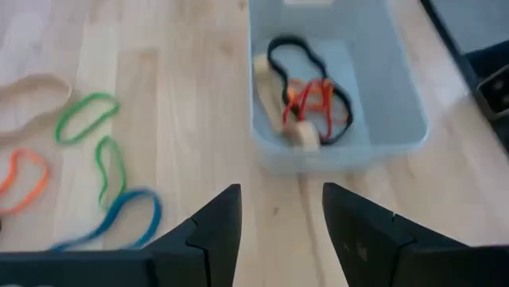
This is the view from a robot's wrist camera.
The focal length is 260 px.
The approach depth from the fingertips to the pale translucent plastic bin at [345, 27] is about 243 mm.
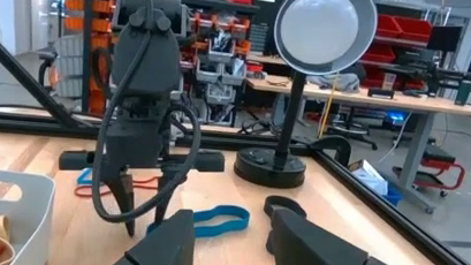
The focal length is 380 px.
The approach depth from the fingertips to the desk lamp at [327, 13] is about 401 mm.
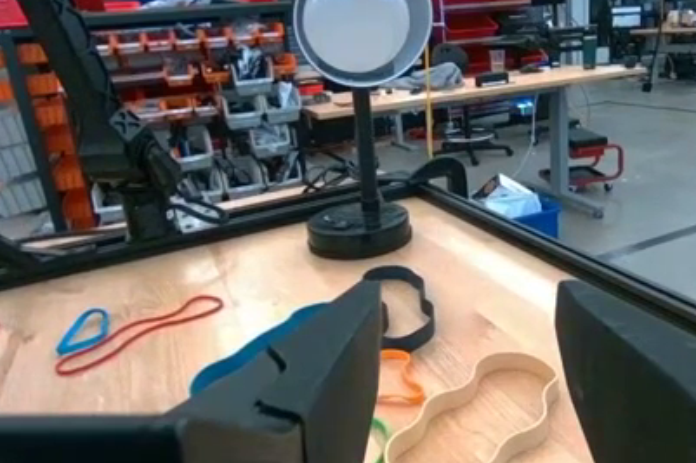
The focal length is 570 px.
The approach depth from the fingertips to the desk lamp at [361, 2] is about 425 mm.
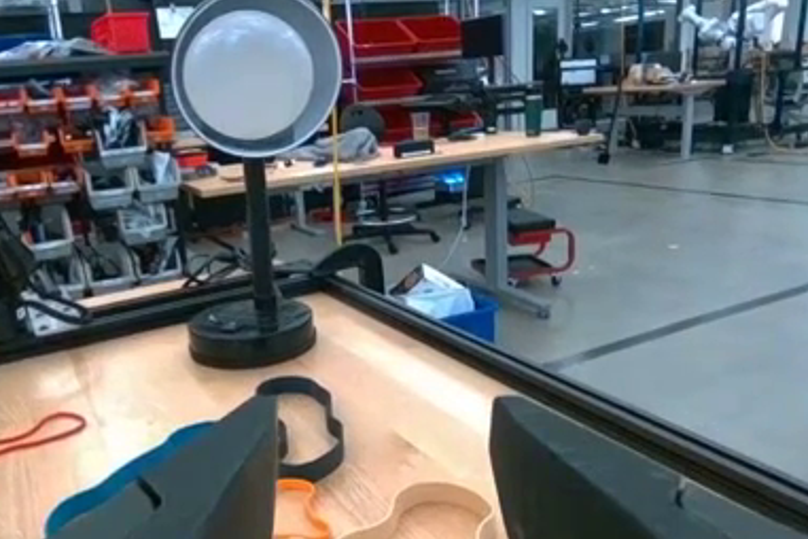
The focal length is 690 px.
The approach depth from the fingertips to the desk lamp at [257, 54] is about 427 mm.
